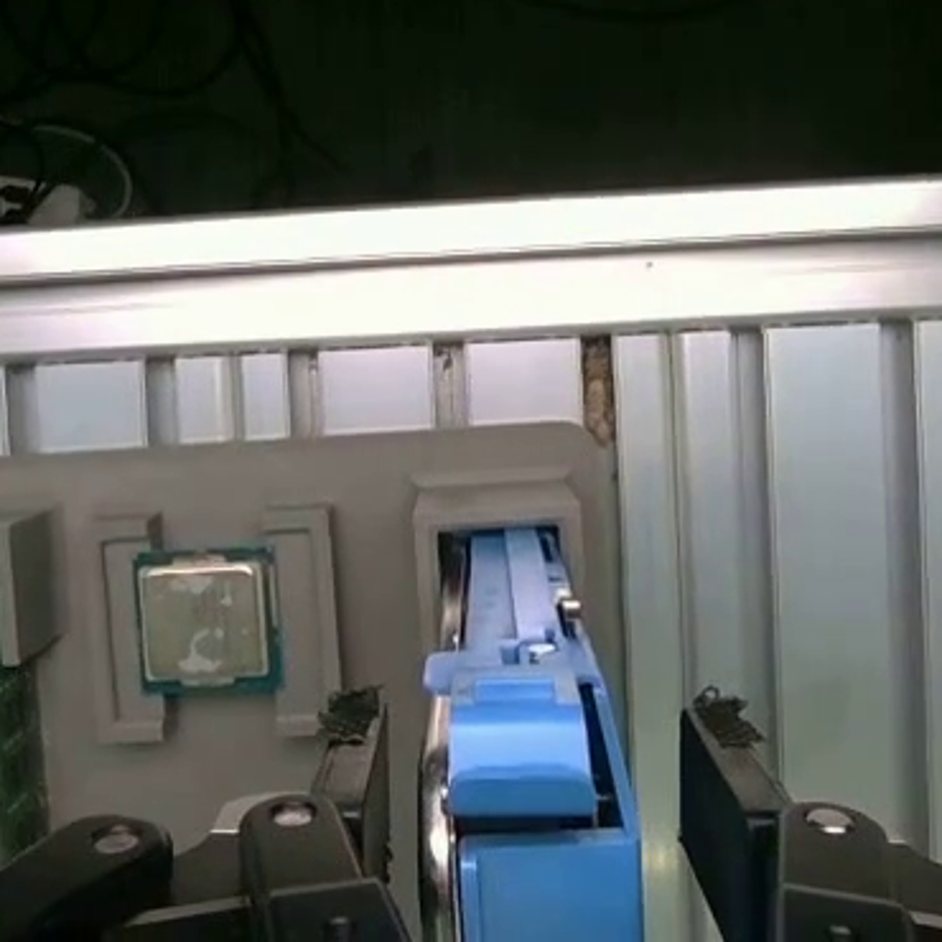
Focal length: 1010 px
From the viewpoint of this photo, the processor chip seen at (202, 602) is 25.6 centimeters away.
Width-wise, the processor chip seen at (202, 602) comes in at 3.4 centimeters.
